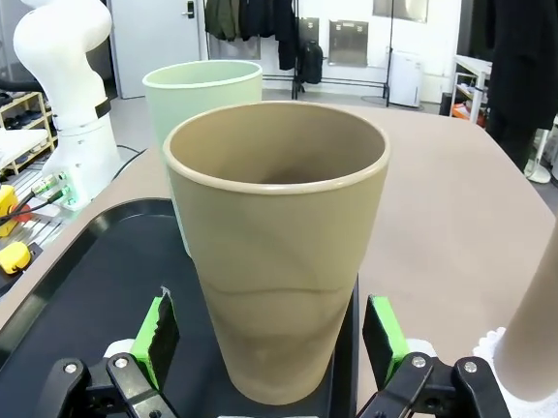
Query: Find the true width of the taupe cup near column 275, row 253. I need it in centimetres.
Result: 7.0 centimetres.
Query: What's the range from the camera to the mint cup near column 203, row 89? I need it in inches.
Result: 7.9 inches.
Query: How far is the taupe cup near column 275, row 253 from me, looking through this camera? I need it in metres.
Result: 0.108 metres.
